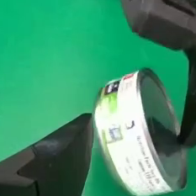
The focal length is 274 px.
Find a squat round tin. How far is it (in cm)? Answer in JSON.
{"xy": [138, 135], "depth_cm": 15.0}
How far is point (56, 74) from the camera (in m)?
0.271
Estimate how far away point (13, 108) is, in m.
0.235
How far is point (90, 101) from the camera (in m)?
0.255
